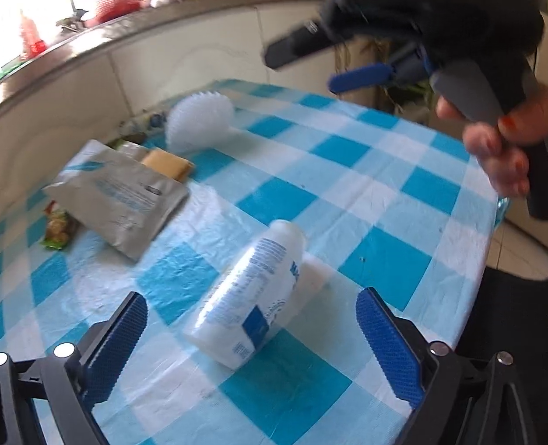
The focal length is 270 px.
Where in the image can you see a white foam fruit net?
(199, 121)

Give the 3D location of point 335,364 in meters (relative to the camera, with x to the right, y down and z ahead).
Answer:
(0.038, 0.084, 0.141)

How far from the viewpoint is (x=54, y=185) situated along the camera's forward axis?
0.20 meters

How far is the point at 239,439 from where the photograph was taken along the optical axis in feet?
0.37

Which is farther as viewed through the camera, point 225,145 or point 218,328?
point 225,145

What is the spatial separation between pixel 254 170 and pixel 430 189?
0.19m

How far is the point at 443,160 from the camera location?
0.876ft

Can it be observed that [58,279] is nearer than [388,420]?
No

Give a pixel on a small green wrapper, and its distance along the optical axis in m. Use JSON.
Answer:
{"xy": [57, 233], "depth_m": 0.228}

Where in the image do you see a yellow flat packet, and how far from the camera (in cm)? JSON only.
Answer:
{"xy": [166, 164], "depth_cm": 28.2}

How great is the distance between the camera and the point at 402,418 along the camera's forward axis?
0.357 feet

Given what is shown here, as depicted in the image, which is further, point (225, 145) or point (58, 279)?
point (225, 145)

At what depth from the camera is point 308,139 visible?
322 mm

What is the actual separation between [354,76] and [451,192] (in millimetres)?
147

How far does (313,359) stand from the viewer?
0.476 feet

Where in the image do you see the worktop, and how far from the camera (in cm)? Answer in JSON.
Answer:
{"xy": [408, 196], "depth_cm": 23.3}

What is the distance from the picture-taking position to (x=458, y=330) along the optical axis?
13.9 cm

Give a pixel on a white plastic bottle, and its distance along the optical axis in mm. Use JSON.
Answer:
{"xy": [250, 305], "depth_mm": 135}

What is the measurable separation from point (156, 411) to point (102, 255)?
0.16 metres

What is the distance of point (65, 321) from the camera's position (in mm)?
168

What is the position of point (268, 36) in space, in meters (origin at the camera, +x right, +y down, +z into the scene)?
(-0.005, -0.515, 0.617)

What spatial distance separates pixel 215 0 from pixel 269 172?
0.48 metres

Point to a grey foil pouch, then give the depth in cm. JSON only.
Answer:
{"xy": [121, 196], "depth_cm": 23.2}
